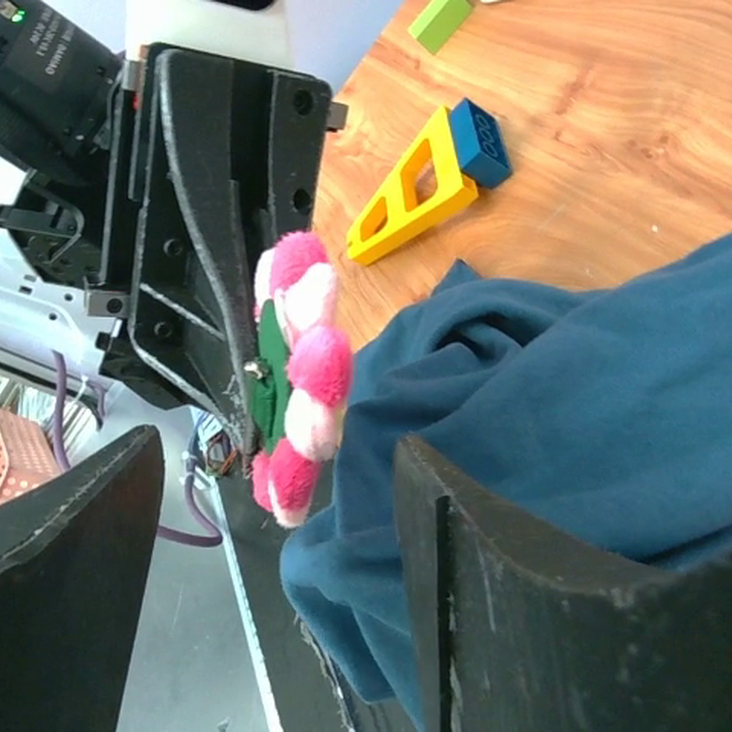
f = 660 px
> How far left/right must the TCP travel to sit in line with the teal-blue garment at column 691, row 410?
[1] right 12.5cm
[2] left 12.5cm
[1] right 12.5cm
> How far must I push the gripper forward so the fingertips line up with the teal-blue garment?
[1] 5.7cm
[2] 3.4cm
[2] 3.4cm
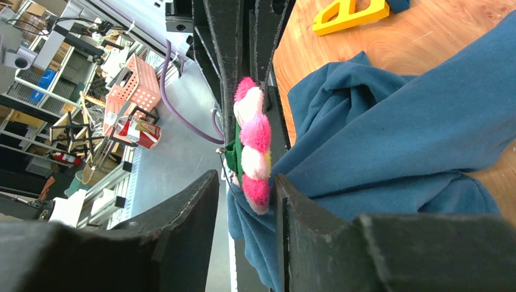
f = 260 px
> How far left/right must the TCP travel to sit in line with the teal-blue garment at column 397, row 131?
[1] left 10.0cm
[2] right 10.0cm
[2] right 10.0cm
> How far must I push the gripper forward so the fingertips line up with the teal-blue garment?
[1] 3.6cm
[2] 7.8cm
[1] 3.6cm
